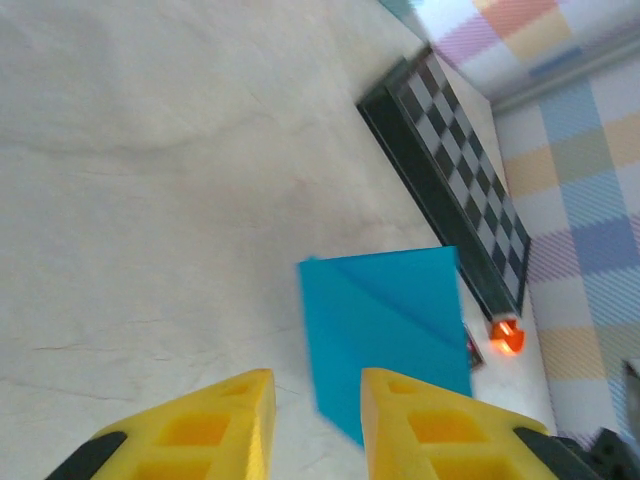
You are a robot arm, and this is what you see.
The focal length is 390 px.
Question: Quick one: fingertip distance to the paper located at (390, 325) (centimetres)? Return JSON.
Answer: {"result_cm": 13.3}

